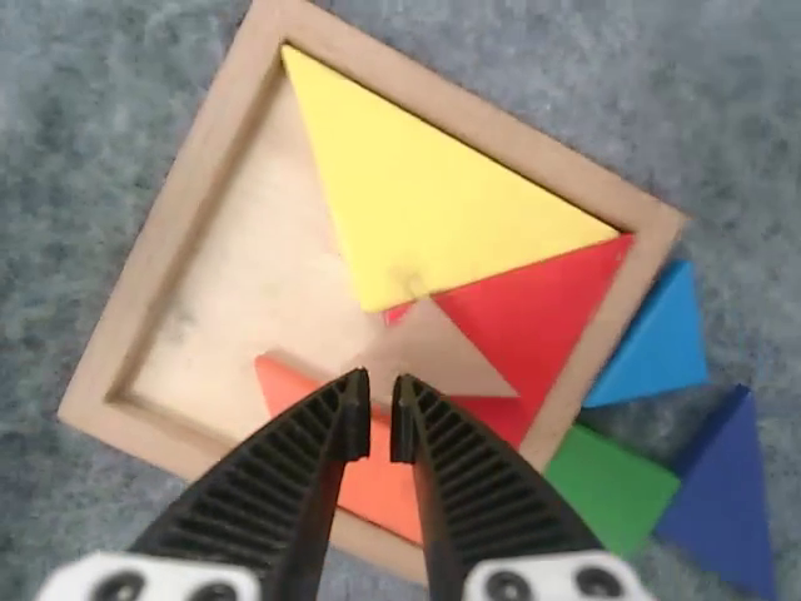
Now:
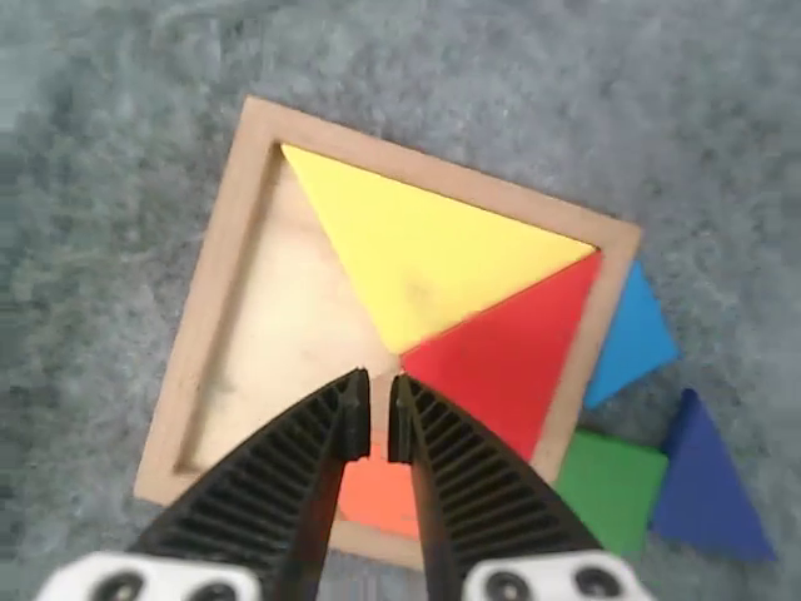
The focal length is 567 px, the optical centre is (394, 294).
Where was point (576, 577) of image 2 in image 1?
on the gripper
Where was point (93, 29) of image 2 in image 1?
[81, 32]
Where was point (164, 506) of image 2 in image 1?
hidden
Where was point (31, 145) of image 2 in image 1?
[19, 164]
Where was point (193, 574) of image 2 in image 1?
on the gripper
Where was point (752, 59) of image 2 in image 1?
out of view
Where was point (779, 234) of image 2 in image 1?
out of view
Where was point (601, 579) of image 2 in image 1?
on the gripper
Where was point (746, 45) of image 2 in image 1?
out of view
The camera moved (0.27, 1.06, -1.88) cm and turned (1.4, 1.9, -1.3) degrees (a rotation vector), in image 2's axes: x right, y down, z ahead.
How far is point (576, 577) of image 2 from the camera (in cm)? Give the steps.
In image 1: it moves with the camera, so can't triangulate
Depth by eye: about 7.4 cm
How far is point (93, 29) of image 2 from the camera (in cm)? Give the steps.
In image 1: (81, 32)
Lens distortion: small
Corrected for the turn = (81, 32) rotated by (-1.4, -1.9, 1.3) degrees = (66, 37)
Shift in x = 66 - 93 = -27 px
Pixels from centre = 66 - 394 = -328 px
Depth = (focal length * move right - pixels from centre * move ahead) / shift = (567 * 0.27 - (-328) * (-1.88)) / (-27) = (153.09 - 616.64) / (-27) = -463.55 / (-27) = 17.2 cm
